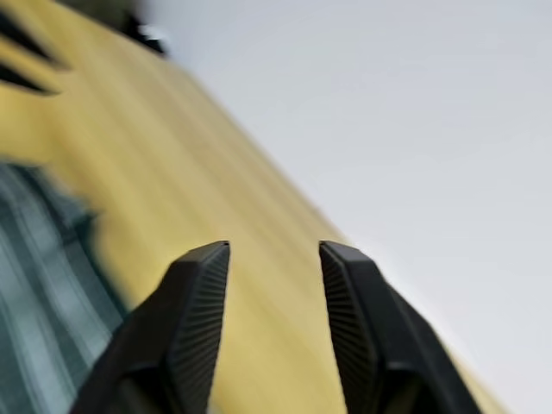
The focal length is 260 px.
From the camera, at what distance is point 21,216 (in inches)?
9.39

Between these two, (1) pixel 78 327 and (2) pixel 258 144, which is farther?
(2) pixel 258 144

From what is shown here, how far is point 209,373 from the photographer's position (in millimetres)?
73

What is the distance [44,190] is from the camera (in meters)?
0.272

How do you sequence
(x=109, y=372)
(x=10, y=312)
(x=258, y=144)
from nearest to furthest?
1. (x=109, y=372)
2. (x=10, y=312)
3. (x=258, y=144)

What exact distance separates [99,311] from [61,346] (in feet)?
0.124

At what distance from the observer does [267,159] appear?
821mm

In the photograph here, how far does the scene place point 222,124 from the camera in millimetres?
781

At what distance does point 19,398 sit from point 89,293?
0.089m

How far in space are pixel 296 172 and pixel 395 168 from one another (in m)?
0.269

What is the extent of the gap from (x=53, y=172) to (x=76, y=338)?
19.8cm

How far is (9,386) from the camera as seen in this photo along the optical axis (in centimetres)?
15.8

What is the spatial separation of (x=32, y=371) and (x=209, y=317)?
190 mm

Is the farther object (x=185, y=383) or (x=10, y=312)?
(x=10, y=312)

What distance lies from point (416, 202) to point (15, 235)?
2.279ft

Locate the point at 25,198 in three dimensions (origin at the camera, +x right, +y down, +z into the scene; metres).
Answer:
(-0.244, -0.022, 0.253)

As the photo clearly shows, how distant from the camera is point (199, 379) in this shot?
0.068m

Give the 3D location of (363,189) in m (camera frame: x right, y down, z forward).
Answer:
(0.230, -0.085, 0.687)

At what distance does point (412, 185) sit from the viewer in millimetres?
628

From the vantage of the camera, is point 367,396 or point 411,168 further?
point 411,168

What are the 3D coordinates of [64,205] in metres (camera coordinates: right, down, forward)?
(-0.223, -0.017, 0.276)

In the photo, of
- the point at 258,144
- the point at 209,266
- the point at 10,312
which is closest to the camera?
the point at 209,266

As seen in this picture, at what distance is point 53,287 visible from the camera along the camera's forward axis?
218 millimetres
